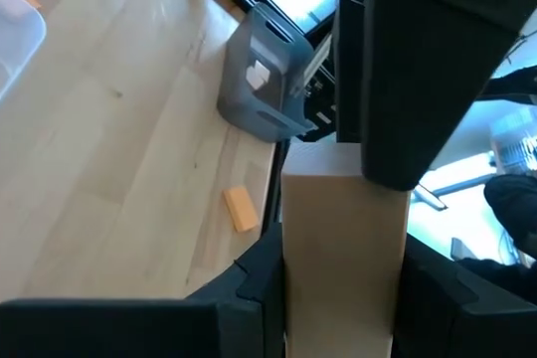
Tapping the orange block at [236, 195] on its left side as the camera sees it: will that move the orange block at [236, 195] away from the pale tan rectangular wooden block at [344, 213]?
[A] yes [B] no

B

If a tape measure were stretched from the orange block at [236, 195] to the pale tan rectangular wooden block at [344, 213], which way would it unroll in the image, right or left?
[A] left [B] right

B

Compared with the spot now at the image centre, does the white plastic tub at [17, 38] slip out of the picture later or earlier when the camera turns left?
[A] earlier [B] later

B

To make the pale tan rectangular wooden block at [344, 213] as far from the camera as the orange block at [236, 195], which way would the pale tan rectangular wooden block at [344, 213] need to move, away from the camera or toward the camera?
[A] away from the camera [B] toward the camera

A

